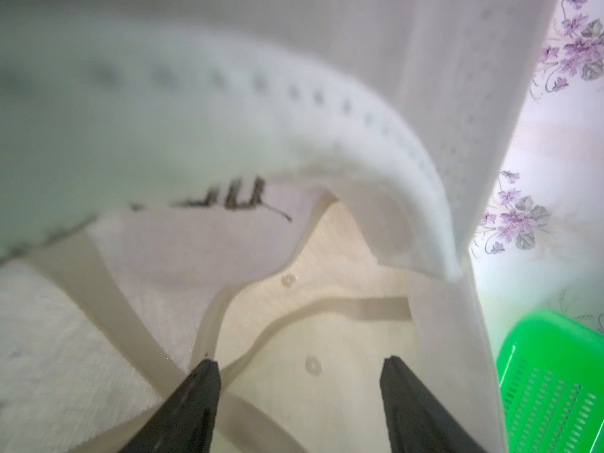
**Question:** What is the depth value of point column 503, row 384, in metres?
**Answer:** 0.316 metres from the camera.

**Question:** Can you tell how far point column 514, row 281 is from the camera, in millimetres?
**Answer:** The depth is 364 millimetres.

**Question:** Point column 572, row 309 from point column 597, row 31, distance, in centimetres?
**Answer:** roughly 33.8 centimetres

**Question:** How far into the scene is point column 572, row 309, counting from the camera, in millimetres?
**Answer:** 341 millimetres.

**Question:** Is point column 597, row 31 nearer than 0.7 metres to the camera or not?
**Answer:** yes

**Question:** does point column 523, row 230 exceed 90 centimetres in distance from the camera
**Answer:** no

